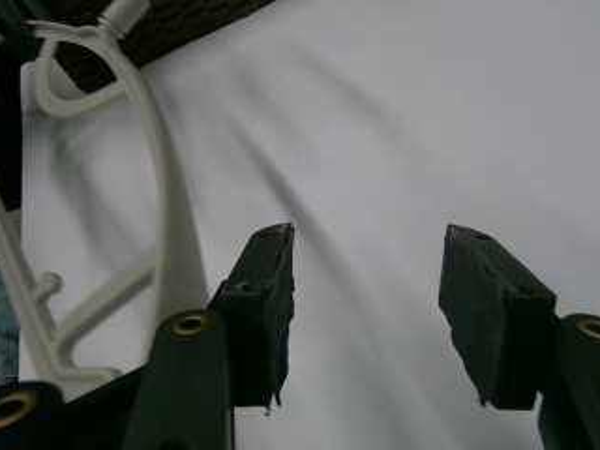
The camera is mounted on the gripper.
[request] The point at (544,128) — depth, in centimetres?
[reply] 21.7 cm
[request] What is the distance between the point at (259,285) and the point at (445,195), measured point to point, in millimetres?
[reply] 159 mm
